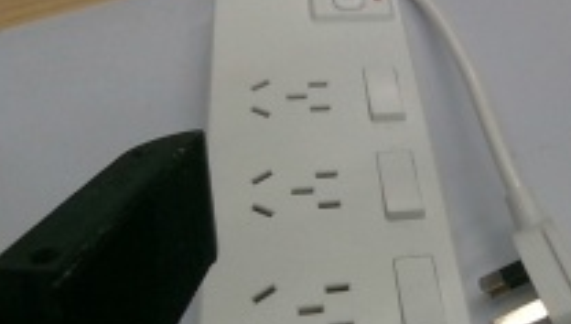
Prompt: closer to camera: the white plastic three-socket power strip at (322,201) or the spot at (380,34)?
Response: The white plastic three-socket power strip at (322,201), it seems.

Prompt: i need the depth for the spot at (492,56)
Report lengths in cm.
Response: That's 28.8 cm.

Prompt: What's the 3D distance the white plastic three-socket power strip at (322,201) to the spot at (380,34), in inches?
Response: About 3.6 in, straight-line.

